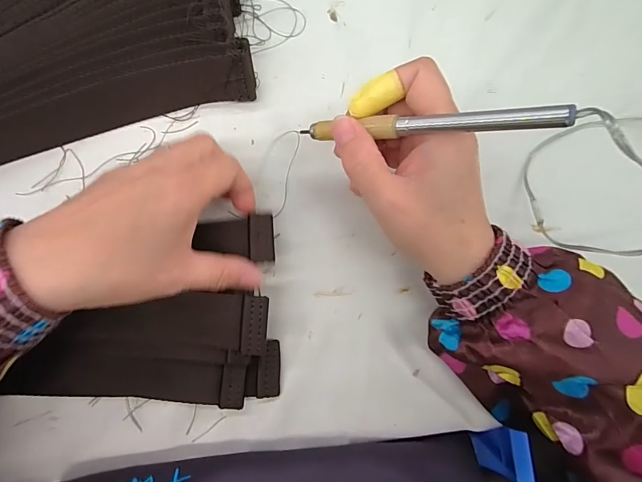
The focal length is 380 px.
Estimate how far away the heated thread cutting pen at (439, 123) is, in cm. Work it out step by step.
Edge pixels: (300, 132), (578, 116)
True size parallel to the image plane: about 13.7 cm
Size in pixels = sqrt((578 - 300)^2 + (132 - 116)^2) = 278 px
Distance from the camera = focal length * true size / size in pixels = 380 * 13.7 / 278 = 18.7 cm
